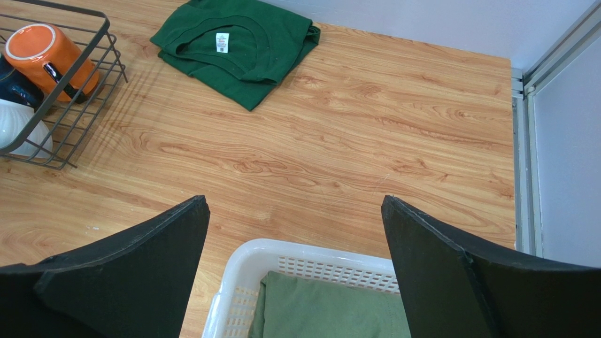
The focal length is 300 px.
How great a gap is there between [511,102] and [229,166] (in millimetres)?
495

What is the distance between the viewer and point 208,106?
1.704 ft

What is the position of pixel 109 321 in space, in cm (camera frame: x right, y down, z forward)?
(-4.6, 3.7, 7.3)

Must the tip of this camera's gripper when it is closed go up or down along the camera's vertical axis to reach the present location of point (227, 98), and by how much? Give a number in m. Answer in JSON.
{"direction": "up", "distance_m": 0.138}

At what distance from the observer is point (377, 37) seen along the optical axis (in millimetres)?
586

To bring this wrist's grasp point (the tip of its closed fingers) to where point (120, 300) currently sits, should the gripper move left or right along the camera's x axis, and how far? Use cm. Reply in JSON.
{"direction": "left", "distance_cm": 4.5}

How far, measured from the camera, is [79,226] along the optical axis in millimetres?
432

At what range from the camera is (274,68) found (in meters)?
0.520

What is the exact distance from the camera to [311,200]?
0.447 m

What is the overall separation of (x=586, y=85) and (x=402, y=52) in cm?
28.4

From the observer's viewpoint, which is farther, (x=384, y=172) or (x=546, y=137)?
(x=546, y=137)

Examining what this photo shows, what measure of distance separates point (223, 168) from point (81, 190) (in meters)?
0.217

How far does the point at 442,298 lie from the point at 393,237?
4.5 centimetres

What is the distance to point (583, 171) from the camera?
16.98 inches

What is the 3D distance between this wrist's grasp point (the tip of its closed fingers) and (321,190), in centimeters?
30.7

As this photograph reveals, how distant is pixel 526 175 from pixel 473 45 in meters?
0.257

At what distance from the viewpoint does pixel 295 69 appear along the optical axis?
554 mm

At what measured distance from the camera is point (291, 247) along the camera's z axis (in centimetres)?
31.3

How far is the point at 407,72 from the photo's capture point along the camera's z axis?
54.9 centimetres

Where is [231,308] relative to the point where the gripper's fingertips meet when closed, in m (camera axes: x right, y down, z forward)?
(-0.065, 0.124, 0.152)

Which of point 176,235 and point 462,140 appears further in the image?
point 462,140

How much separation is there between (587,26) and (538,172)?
234mm

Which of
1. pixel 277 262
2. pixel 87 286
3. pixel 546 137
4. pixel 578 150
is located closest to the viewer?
pixel 87 286

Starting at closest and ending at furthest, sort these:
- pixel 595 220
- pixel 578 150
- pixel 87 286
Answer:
pixel 87 286 → pixel 595 220 → pixel 578 150

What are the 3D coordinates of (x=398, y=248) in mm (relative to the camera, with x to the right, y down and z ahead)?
(42, 33, 125)

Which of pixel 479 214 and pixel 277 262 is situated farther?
pixel 479 214

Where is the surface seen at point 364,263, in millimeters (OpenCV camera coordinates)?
(69, 96, 305)
